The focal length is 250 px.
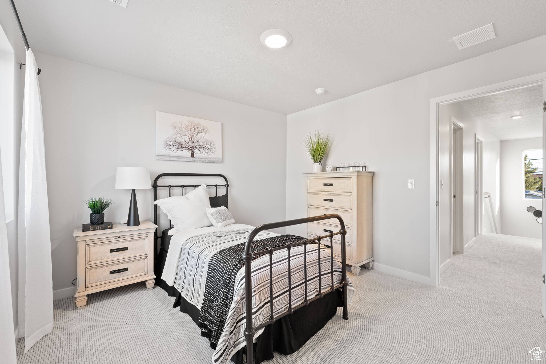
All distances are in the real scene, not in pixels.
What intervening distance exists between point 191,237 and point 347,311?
165cm

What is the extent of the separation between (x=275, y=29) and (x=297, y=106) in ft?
7.11

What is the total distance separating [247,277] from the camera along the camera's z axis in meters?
1.46

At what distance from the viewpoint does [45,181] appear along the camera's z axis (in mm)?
2029

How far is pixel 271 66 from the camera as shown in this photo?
2.79m

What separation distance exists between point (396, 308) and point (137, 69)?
12.3 ft

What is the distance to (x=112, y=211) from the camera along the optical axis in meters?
2.91

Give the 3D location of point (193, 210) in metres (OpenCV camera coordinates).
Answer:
(-0.95, 0.34, 2.99)

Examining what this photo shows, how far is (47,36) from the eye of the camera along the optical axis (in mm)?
2244

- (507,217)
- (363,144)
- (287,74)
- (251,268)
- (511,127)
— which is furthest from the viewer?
(507,217)

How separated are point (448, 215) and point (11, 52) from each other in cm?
497

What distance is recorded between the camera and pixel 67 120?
266 cm

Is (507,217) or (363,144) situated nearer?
(363,144)

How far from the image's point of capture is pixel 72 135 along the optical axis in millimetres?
2689

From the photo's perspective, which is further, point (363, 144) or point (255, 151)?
point (255, 151)

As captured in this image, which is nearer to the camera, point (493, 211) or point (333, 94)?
point (333, 94)

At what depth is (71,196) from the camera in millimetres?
2672

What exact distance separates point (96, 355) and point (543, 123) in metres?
4.06

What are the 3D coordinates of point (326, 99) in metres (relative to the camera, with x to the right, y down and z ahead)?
(0.84, -1.29, 3.91)

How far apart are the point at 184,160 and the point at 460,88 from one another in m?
3.43

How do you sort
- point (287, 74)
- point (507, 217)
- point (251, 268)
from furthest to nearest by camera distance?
point (507, 217), point (287, 74), point (251, 268)

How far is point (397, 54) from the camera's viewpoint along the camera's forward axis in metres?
2.54

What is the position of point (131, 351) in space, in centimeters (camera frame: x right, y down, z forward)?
(-102, 122, 179)
